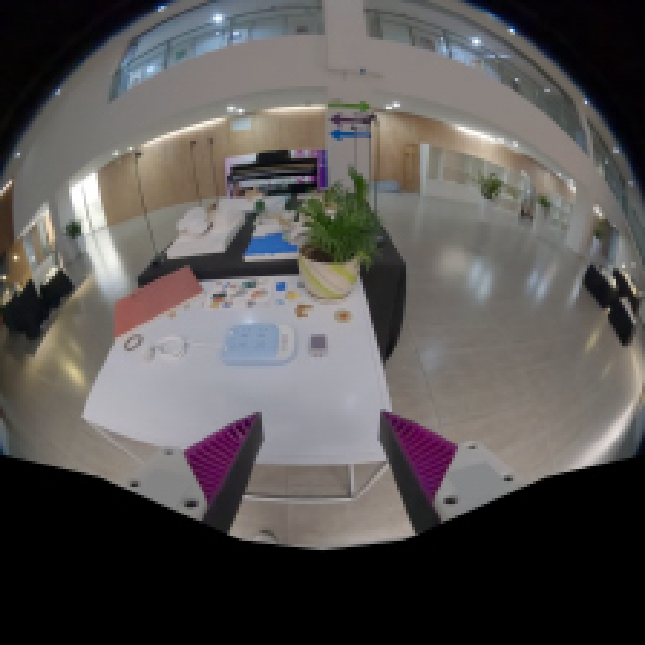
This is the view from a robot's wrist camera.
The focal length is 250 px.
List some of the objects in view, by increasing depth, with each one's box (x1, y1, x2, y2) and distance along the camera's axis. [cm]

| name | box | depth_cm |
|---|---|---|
| light blue power strip | [222, 322, 297, 366] | 58.6 |
| potted green plant | [299, 167, 383, 299] | 59.7 |
| white cable | [153, 337, 216, 360] | 60.8 |
| red folder | [115, 268, 204, 337] | 82.5 |
| blue folder | [245, 233, 299, 262] | 104.9 |
| potted green plant | [475, 173, 504, 219] | 356.8 |

